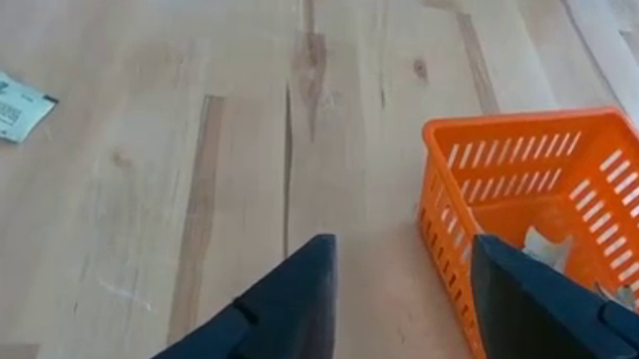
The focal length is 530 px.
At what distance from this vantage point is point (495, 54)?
35.5 cm

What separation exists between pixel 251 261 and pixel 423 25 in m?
0.215

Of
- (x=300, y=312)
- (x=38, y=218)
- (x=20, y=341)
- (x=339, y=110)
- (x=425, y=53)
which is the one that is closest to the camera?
(x=300, y=312)

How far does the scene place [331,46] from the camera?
33.2cm

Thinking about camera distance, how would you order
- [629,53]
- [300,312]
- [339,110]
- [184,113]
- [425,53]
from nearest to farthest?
1. [300,312]
2. [184,113]
3. [339,110]
4. [425,53]
5. [629,53]

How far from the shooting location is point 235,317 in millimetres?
73

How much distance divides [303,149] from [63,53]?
0.137m

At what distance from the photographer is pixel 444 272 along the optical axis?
23.5cm

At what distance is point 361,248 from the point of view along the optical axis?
248 millimetres

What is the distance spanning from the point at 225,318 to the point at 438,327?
0.176m

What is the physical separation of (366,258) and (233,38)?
15.9 centimetres

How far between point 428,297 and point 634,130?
5.06 inches

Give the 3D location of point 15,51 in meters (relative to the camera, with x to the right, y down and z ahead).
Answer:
(-0.155, -0.066, 0.287)

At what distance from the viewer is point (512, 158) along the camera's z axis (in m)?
0.250

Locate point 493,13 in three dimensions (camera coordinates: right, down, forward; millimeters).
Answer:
(130, -123, 386)

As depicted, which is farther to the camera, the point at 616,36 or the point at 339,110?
the point at 616,36

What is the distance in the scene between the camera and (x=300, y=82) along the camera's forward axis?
308mm

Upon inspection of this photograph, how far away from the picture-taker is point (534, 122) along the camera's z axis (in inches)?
9.33

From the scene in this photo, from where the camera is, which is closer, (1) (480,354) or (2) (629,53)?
(1) (480,354)

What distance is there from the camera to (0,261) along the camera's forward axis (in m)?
0.219

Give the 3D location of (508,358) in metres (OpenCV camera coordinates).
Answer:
(0.032, 0.030, 0.089)

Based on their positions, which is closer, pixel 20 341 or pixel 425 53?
pixel 20 341

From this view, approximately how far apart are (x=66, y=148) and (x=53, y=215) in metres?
0.036
